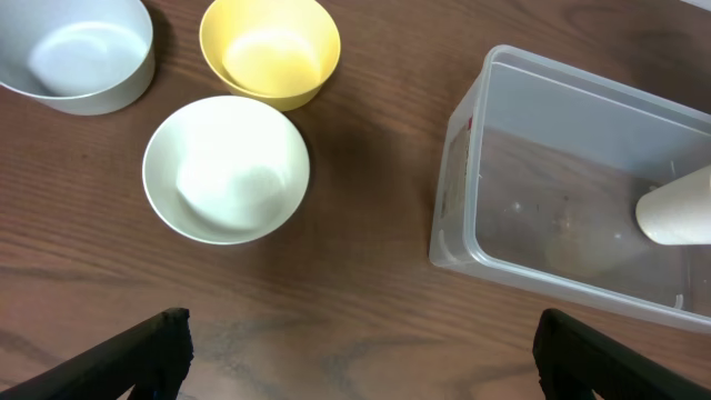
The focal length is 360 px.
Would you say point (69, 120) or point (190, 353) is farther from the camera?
point (69, 120)

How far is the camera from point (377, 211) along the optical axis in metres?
0.334

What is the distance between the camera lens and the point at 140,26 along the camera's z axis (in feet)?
1.031

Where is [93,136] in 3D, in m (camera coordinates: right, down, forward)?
(-0.223, -0.055, 0.301)

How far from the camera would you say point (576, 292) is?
10.42 inches

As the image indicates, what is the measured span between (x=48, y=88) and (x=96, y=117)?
0.046m

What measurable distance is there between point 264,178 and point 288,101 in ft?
0.230

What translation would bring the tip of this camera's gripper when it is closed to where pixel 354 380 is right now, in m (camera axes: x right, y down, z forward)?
(-0.001, 0.111, 0.193)

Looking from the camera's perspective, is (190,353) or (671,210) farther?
(671,210)

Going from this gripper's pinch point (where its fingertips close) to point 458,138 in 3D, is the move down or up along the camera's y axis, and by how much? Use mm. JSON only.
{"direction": "up", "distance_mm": 88}

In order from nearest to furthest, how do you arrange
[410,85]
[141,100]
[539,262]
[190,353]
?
[190,353]
[141,100]
[539,262]
[410,85]

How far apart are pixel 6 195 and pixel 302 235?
229 millimetres

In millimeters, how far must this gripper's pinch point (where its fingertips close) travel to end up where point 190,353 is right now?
47

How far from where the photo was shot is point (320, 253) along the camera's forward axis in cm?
31.2

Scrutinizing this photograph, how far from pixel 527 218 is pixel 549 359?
1.015 feet

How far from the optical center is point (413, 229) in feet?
1.105

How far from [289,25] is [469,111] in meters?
0.199

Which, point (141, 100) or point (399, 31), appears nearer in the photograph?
point (141, 100)

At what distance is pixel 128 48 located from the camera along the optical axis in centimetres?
32.7

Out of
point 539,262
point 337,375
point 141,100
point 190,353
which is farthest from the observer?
point 539,262

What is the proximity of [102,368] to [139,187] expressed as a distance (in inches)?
10.57

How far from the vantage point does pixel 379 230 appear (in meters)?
0.329

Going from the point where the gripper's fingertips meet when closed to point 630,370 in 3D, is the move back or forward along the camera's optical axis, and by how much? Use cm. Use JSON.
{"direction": "back", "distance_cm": 3.2}

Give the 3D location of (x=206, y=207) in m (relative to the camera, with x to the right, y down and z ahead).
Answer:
(-0.127, 0.005, 0.302)

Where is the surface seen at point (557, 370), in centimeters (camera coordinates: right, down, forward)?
(4.5, 3.8, 8.1)

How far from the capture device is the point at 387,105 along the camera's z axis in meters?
0.370

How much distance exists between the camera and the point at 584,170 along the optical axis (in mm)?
399
